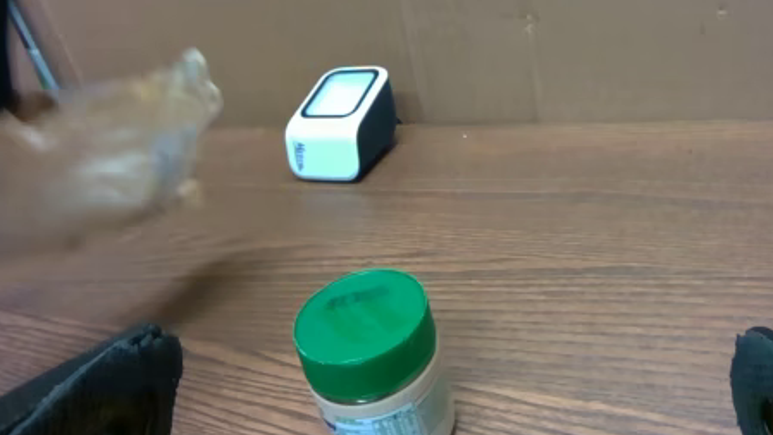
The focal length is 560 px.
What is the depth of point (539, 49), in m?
0.615
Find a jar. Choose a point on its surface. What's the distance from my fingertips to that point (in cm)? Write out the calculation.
Where the fingertips would meet: at (465, 353), depth ≈ 9.5 cm
Jar: at (365, 332), depth ≈ 25.5 cm
Forward = object depth − fingertip depth = 25.5 − 9.5 = 16.0 cm
Right of the fingertips ≈ -4.6 cm
Down from the fingertips ≈ 4.9 cm
Distance = √(forward² + right² + down²) = √(16.0² + (-4.6)² + 4.9²) = 17.4 cm
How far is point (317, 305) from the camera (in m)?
0.277
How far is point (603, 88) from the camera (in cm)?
61.0
